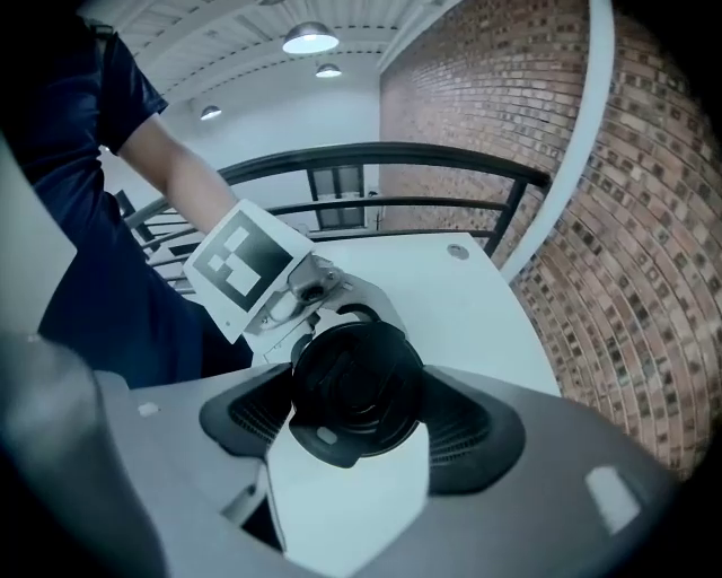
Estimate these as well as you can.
Q: Could you estimate how far the spot at pixel (329, 173) is from the camera, in inches? Just the number.
A: 126.8
Q: For this image, determine the depth of the spot at pixel (450, 196). Answer in inches. Just the number.
A: 57.5
Q: Give me the range from the camera to the spot at pixel (395, 291). Answer in inches. Just the number.
A: 14.6
Q: In three-dimensional space, how far apart are the spot at pixel (450, 196) and the spot at pixel (225, 246), in inches? Just the number.
A: 74.2
